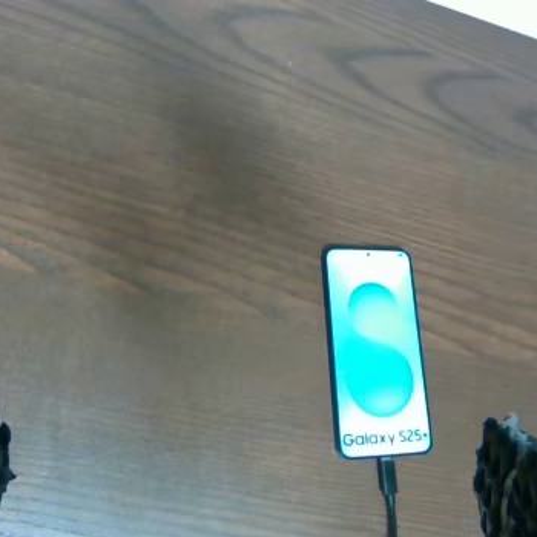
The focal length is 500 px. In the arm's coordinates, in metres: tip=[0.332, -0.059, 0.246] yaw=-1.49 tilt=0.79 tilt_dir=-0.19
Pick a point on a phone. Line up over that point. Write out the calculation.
Phone: pixel (381, 405)
Where the gripper would land: (143, 435)
Error right in the picture ~ 0.170 m
Error up in the picture ~ 0.022 m
Picture right, in the arm's axes = (cos(yaw), sin(yaw)) = (cos(-1.49), sin(-1.49)) = (0.081, -0.997)
Picture up, in the arm's axes = (-sin(yaw), cos(yaw)) = (0.997, 0.081)
Move = error right * picture right + error up * picture up = 0.170 * (0.081, -0.997) + 0.022 * (0.997, 0.081) = (0.036, -0.168) m
Target = tip + move = (0.332, -0.059) + (0.036, -0.168) = (0.368, -0.227) m
Length of the move = sqrt(0.036**2 + (-0.168)**2) = 0.172 m
Lined up to begin with (within 0.02 m)? 0.172 >= 0.02, so no
